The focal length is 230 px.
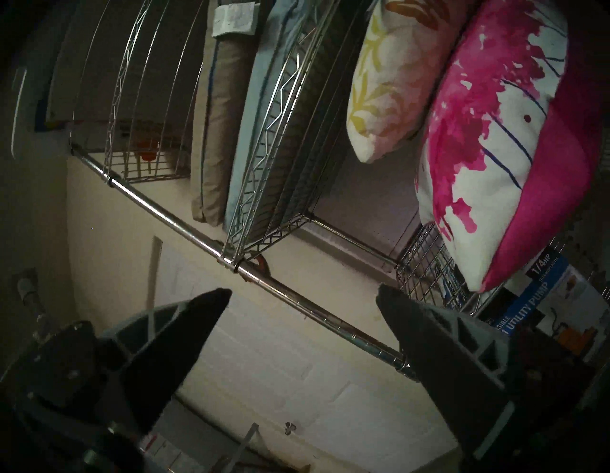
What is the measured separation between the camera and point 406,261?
75.7 cm

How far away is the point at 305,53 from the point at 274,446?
6.614 feet

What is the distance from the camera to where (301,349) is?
3.530 feet

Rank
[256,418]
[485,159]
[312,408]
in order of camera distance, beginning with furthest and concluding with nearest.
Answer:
1. [256,418]
2. [312,408]
3. [485,159]

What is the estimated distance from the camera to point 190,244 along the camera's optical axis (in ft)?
3.70

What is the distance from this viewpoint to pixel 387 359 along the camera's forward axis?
0.35 m

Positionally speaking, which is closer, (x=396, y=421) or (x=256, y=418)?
(x=396, y=421)

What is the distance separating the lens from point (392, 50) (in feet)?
0.59

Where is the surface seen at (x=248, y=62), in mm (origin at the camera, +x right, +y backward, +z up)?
(-90, -349, 284)

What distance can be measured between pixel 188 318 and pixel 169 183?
1.21 metres

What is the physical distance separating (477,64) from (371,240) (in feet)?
2.58

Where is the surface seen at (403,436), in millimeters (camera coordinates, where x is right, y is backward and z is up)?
(533, -1039, -1072)

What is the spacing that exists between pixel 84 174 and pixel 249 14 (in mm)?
1790

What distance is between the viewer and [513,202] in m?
0.12

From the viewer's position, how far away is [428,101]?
8.53 inches

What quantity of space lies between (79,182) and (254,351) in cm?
168.6

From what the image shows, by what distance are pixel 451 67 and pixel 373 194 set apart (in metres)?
0.68

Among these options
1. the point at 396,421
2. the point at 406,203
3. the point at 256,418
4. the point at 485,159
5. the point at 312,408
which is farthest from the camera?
the point at 256,418

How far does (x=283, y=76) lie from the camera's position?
28.6 centimetres

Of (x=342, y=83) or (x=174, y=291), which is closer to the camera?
(x=342, y=83)

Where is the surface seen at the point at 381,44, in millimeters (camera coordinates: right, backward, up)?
(69, -181, 169)

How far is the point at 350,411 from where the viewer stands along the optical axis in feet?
3.59

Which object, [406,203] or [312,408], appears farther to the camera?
[312,408]
